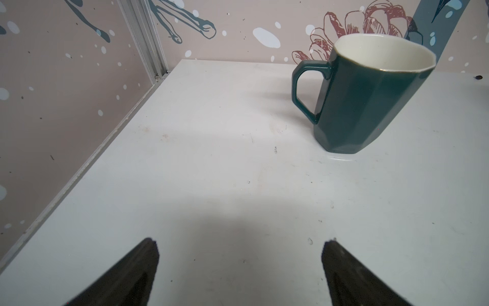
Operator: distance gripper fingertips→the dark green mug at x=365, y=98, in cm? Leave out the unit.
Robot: 16.3
